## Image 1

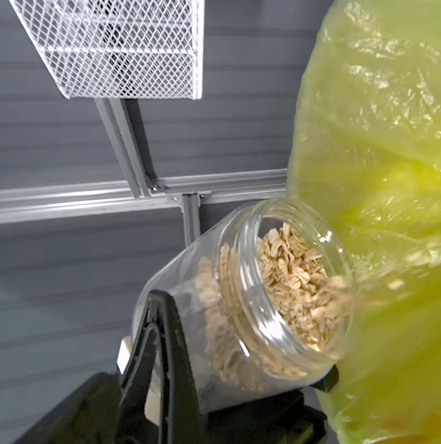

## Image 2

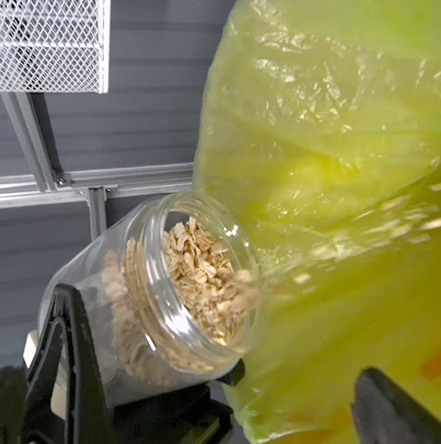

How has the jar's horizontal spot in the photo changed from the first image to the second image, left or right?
left
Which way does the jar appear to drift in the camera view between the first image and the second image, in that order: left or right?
left
